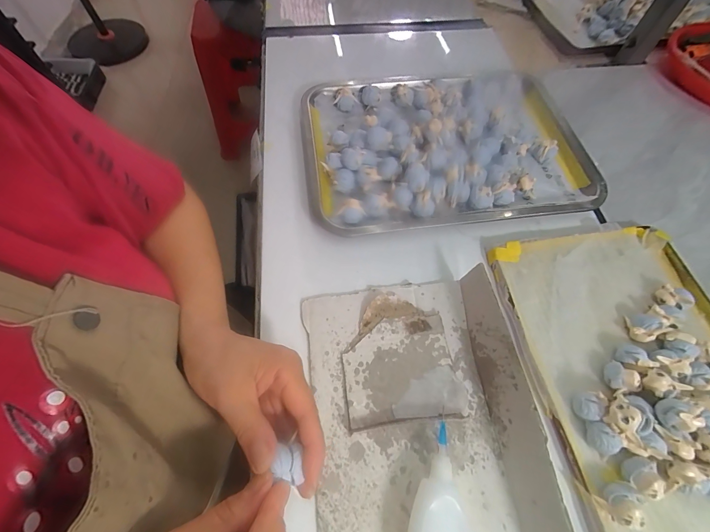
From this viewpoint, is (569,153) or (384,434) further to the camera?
(569,153)

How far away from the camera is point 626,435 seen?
0.850 ft

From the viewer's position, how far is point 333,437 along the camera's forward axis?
276 mm

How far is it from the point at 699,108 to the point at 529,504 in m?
0.671

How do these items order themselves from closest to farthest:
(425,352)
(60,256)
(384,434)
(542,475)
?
1. (60,256)
2. (542,475)
3. (384,434)
4. (425,352)

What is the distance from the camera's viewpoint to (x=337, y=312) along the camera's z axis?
0.324 m

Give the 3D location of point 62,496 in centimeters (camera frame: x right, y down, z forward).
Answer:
(-15.5, 12.3, 17.1)

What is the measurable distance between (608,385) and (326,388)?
254 mm

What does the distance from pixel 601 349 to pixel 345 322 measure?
251 millimetres

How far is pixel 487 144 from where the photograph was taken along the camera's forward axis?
409 millimetres

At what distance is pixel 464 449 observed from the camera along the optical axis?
10.76 inches

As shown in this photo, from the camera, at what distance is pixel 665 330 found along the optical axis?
30.4 cm

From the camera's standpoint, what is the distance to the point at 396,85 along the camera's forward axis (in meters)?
0.460

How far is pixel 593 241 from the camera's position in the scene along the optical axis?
1.214ft

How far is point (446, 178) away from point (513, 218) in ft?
0.294

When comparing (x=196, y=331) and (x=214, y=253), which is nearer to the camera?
(x=196, y=331)

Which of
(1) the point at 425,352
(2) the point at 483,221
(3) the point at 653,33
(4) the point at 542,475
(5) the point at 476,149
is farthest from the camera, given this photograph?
(3) the point at 653,33

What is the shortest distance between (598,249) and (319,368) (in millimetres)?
334

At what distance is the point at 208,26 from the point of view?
112.9 cm

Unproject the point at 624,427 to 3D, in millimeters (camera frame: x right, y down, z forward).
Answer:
(212, 127, 256)

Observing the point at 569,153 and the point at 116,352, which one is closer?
the point at 116,352

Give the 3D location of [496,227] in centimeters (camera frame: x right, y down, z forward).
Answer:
(16.3, -4.4, 37.3)

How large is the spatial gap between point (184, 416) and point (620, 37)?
83.7cm
